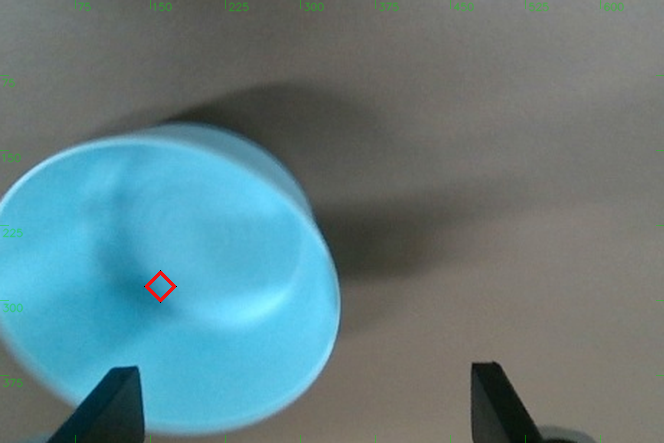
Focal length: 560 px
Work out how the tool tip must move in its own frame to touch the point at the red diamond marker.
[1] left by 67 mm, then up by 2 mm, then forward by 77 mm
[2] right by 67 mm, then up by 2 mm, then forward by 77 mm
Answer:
1
